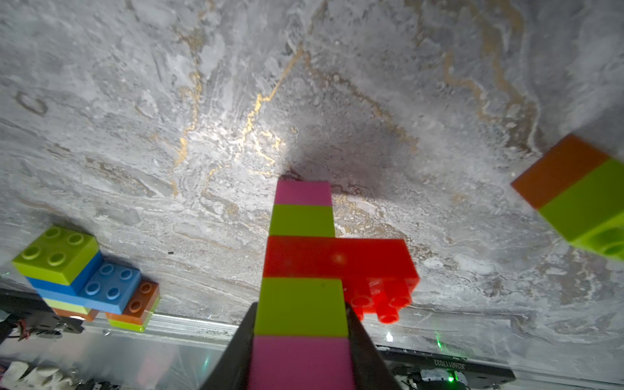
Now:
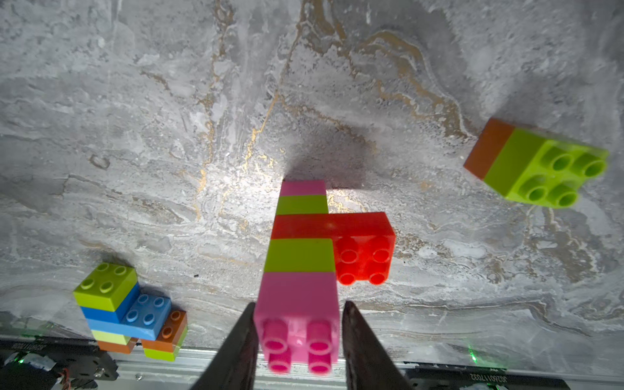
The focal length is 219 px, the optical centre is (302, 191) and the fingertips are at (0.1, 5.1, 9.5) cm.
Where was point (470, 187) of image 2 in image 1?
[507, 207]
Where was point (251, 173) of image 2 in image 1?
[248, 152]
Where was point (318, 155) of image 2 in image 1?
[340, 144]
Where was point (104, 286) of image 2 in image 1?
[54, 258]
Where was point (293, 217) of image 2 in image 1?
[291, 242]
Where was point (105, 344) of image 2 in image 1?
[60, 311]
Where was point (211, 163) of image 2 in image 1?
[194, 131]
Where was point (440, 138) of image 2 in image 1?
[498, 147]
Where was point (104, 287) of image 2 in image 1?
[54, 260]
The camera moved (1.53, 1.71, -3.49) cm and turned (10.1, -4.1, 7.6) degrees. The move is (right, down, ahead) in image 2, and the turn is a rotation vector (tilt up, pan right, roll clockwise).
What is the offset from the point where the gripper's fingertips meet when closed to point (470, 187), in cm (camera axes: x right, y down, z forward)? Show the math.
Match in image 1: (507, 207)
Lens distortion: small
Corrected for the turn = (507, 207) rotated by (-10.1, 4.1, -7.6) degrees = (546, 218)
Shift in x = 546 − 470 = 76 px
Pixels from centre = 546 − 302 = 244 px
Depth = (focal length × move right − pixels from centre × move ahead) ÷ shift = (219 × 1.53 − 244 × (-3.49)) ÷ 76 = (335.07 − (-851.56)) ÷ 76 = 1186.63 ÷ 76 = 15.6 cm
Right of the camera = (x − centre x) × depth ÷ focal length = (470 − 302) × 15.6 ÷ 219 = 12.0 cm
Down from the camera = (y − centre y) × depth ÷ focal length = (187 − 191) × 15.6 ÷ 219 = -0.3 cm
From the fingertips = (right, down, depth) − fingertips = (12.0, -0.3, 15.6) − (0.1, 5.1, 9.5) = (11.9, -5.4, 6.1) cm
Would closing now pinch that exact spot? no
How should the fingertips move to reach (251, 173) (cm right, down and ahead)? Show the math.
Match in image 1: (248, 152)
Lens distortion: small
Corrected for the turn = (248, 152) rotated by (-10.1, 4.1, -7.6) degrees = (263, 197)
Shift in y = 197 − 173 = 24 px
Pixels from centre = 197 − 191 = 6 px
Depth = (focal length × move down − pixels from centre × move ahead) ÷ shift = (219 × 1.71 − 6 × (-3.49)) ÷ 24 = (374.49 − (-20.94)) ÷ 24 = 395.43 ÷ 24 = 16.5 cm
Right of the camera ≈ -3.9 cm
Down from the camera ≈ -1.2 cm
From the fingertips = (right, down, depth) − fingertips = (-3.9, -1.2, 16.5) − (0.1, 5.1, 9.5) = (-4.0, -6.3, 7.0) cm
Would closing now pinch that exact spot? no
